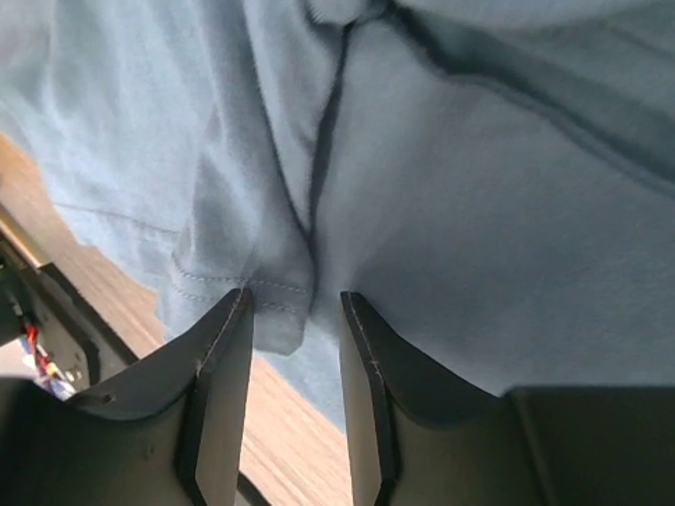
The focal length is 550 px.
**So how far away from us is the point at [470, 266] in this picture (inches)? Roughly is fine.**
5 in

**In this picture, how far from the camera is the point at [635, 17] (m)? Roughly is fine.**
0.08 m

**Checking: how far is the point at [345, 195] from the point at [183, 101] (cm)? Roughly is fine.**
6 cm

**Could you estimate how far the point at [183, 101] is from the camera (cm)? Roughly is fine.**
16 cm

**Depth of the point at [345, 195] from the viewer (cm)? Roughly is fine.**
13 cm

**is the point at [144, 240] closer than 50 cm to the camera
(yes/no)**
yes

